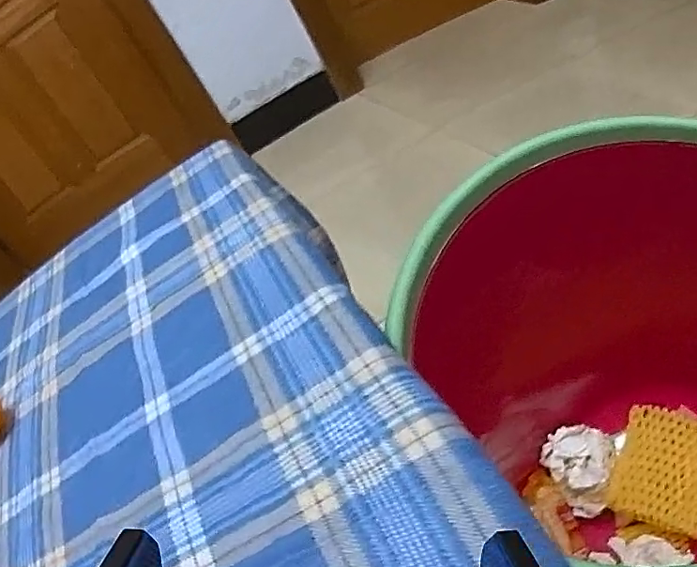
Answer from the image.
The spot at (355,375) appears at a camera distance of 8.1in.
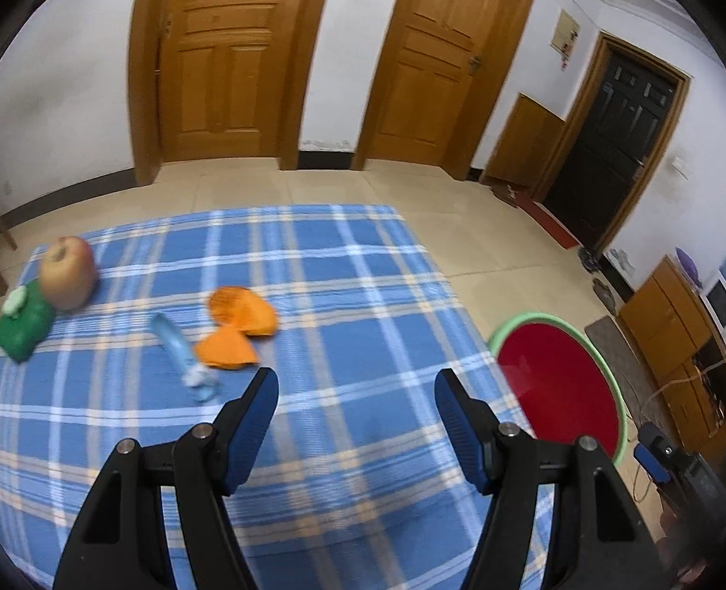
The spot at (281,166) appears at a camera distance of 61.0in.
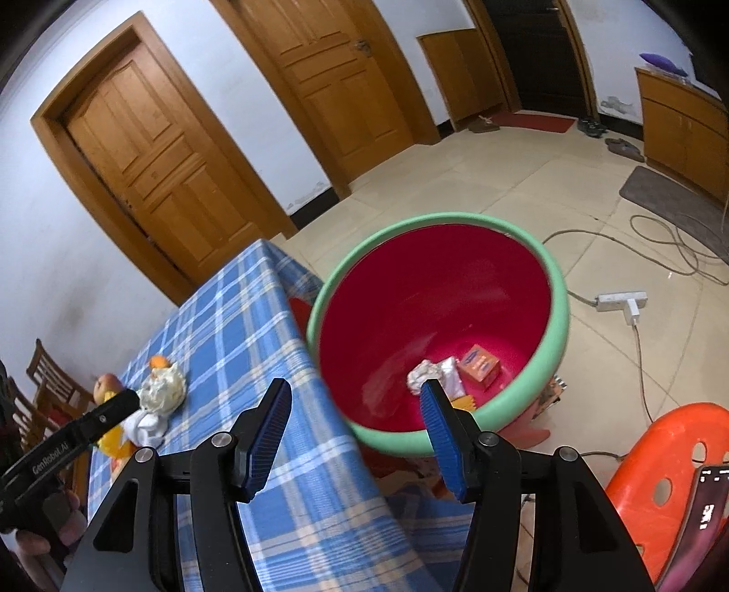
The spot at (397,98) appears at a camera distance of 67.9in.
